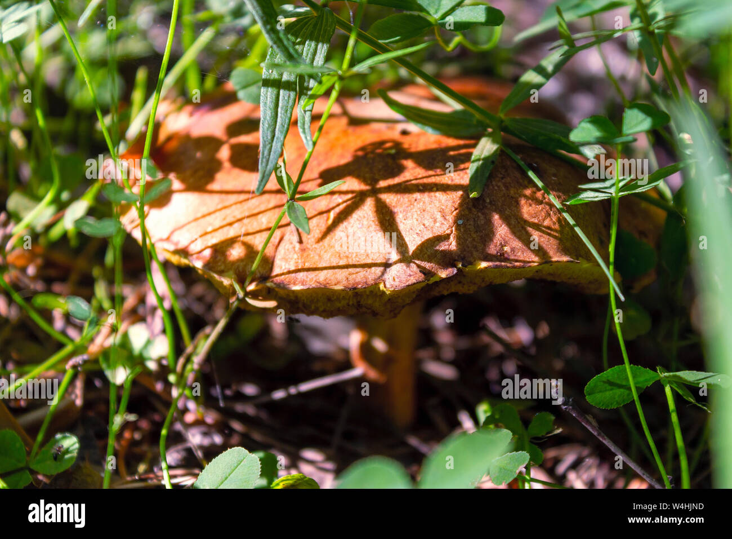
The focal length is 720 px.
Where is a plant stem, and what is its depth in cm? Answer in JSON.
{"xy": [620, 331], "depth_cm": 13.1}
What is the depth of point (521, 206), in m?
0.14
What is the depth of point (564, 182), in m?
0.14
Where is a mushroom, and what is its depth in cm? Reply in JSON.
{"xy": [366, 222], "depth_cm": 13.4}
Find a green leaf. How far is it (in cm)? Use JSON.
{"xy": [288, 89], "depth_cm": 12.7}
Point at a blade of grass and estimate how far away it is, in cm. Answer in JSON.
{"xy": [567, 217], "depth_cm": 13.0}
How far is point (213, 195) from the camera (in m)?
0.15
